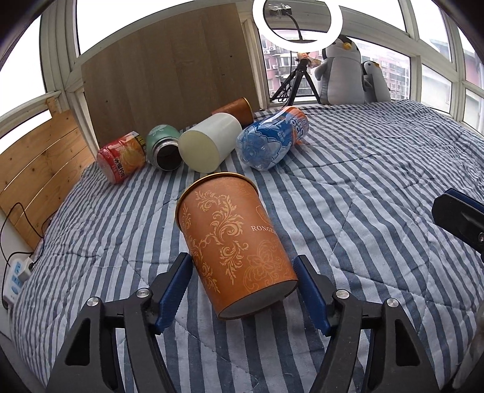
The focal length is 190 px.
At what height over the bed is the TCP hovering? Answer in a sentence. The fingertips are 2.3 cm off the bed.
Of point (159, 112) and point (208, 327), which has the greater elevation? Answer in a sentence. Of point (159, 112) and point (208, 327), point (159, 112) is higher.
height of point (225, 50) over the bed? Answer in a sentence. Point (225, 50) is 21.4 cm above the bed.
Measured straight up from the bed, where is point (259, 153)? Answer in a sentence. Point (259, 153) is 2.8 cm above the bed.
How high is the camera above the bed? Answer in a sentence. The lens's height over the bed is 13.4 cm.
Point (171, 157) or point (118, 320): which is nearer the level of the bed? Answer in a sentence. The one that's lower is point (171, 157).
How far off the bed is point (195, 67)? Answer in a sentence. Relative to the bed, the height of point (195, 67) is 18.1 cm.
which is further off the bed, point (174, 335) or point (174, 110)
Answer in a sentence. The one that's higher is point (174, 110).
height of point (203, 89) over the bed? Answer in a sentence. Point (203, 89) is 10.5 cm above the bed.
